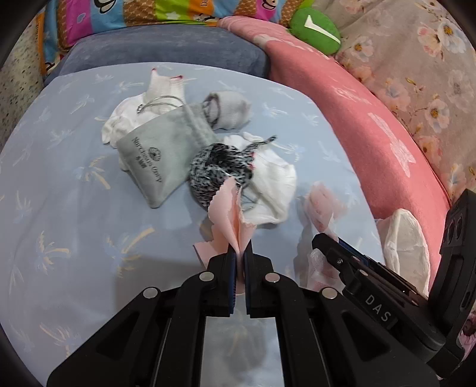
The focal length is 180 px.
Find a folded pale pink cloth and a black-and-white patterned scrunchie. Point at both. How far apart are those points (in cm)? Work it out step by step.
Folded pale pink cloth: at (234, 214), depth ~ 11.9 cm
Black-and-white patterned scrunchie: at (217, 169), depth ~ 15.2 cm
Difference in the image plane ~ 3.8 cm
Depth difference = 15.2 - 11.9 = 3.3 cm
Straight-line distance = sqrt(difference in the image plane**2 + depth difference**2) = sqrt(3.8**2 + 3.3**2) = 5.0 cm
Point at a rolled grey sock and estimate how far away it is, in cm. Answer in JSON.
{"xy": [229, 111], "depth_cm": 19.6}
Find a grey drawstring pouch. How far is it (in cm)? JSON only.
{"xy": [148, 166], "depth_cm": 14.6}
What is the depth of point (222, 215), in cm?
11.4
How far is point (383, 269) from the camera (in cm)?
12.3
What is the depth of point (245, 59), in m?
0.51
